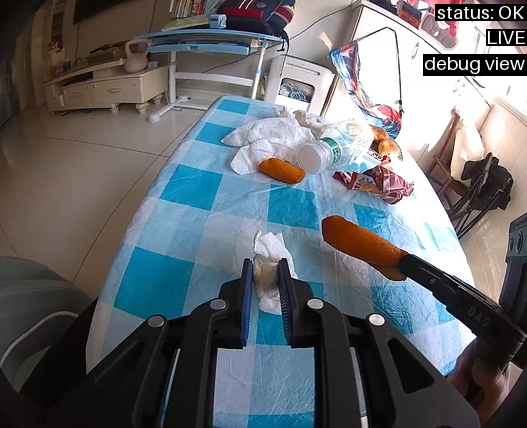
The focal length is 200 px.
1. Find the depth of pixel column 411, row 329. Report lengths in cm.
roughly 14 centimetres
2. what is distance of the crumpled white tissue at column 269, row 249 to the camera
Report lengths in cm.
roughly 12 centimetres
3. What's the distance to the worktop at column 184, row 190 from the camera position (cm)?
roughly 20 centimetres
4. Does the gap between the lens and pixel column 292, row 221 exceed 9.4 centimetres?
yes
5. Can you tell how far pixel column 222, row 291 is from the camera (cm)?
roughly 9 centimetres
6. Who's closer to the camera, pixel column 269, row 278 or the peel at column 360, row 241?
pixel column 269, row 278
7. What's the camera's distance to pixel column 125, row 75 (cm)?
roughly 86 centimetres
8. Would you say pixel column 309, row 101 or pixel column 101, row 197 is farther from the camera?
pixel column 309, row 101
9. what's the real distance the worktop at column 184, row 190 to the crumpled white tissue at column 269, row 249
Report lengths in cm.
roughly 12 centimetres
